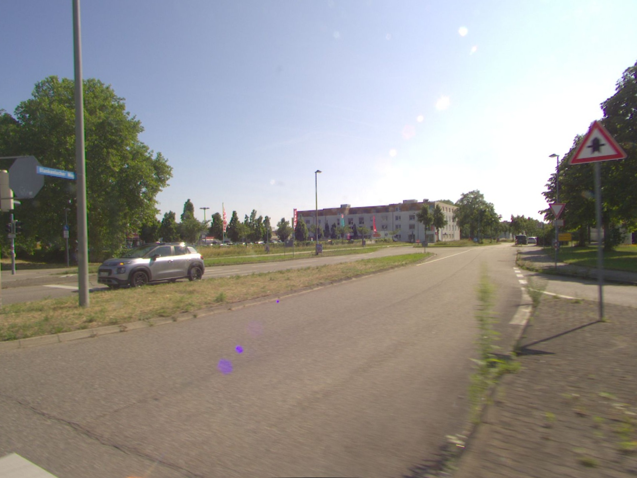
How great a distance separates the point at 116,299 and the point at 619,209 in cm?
3021

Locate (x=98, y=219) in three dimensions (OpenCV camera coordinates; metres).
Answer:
(-20.26, -1.72, 35.79)

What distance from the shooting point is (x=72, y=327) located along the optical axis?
670cm

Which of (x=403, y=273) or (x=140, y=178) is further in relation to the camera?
(x=140, y=178)

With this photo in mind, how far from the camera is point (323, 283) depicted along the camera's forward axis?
13.8 metres

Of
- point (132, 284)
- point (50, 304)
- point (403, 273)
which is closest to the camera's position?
point (50, 304)

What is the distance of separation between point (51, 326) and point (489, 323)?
795 centimetres

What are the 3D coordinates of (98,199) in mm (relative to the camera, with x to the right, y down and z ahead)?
(-18496, -3195, 32734)

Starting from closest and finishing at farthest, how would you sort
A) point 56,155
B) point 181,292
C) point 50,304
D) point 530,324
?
1. point 530,324
2. point 50,304
3. point 181,292
4. point 56,155

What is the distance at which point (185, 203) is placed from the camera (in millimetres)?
75626

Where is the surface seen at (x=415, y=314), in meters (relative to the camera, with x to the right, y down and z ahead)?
(2.07, 1.57, 8.36)

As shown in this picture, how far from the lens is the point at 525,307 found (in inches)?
366

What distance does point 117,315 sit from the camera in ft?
25.8

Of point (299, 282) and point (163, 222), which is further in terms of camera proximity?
point (163, 222)

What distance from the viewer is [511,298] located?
10.7m

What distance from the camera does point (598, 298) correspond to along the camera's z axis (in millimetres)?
10832

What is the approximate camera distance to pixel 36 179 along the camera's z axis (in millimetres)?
8564

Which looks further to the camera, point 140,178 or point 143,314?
point 140,178

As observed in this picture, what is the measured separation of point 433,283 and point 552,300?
5.37 m

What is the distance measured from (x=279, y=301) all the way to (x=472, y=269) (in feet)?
50.0

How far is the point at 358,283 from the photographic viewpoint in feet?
47.8

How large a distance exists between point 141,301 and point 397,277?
10.7 metres

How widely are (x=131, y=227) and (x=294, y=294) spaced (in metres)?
33.2
